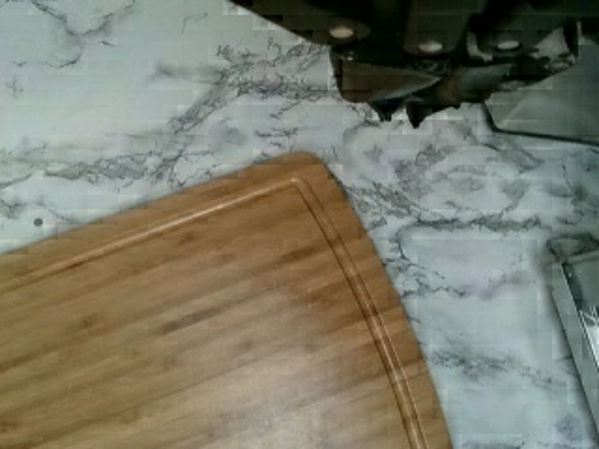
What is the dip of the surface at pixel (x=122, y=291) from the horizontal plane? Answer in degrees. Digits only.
0
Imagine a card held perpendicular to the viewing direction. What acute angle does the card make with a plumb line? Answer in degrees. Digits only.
80
